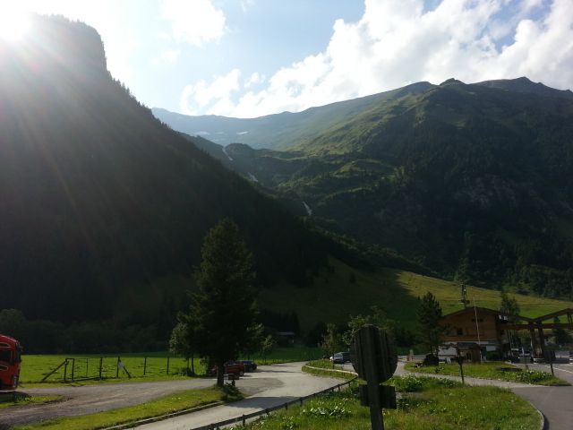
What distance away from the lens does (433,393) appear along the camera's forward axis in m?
25.9

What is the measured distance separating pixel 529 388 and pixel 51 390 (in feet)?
117

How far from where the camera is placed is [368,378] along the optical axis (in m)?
7.46

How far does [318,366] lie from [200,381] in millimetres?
20593

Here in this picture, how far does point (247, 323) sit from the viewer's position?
3650 centimetres

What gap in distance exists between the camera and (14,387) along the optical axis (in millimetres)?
32906

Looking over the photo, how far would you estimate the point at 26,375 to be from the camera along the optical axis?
4878cm

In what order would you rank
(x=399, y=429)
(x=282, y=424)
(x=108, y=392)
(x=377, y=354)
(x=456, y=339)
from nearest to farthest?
(x=377, y=354), (x=399, y=429), (x=282, y=424), (x=108, y=392), (x=456, y=339)

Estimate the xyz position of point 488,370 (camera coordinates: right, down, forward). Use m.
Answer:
(18.98, 14.60, 41.72)

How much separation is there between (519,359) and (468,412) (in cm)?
5643

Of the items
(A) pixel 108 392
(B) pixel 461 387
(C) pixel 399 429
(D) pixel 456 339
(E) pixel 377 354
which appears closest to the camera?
(E) pixel 377 354

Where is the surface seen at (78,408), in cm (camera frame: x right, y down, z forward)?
(-1184, 1103, 2525)

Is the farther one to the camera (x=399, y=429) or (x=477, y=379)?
(x=477, y=379)

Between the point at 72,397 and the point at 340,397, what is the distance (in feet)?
62.3

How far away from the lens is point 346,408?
20391 mm

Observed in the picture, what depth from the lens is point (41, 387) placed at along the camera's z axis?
38031 mm

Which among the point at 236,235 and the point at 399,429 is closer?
the point at 399,429

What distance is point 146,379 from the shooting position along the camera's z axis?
155ft

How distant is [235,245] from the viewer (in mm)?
38031

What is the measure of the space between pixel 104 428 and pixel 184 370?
127 ft

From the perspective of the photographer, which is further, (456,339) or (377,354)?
(456,339)

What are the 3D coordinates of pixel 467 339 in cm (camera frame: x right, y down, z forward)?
(3100, 2135, 7588)

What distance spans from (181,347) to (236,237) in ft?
43.5
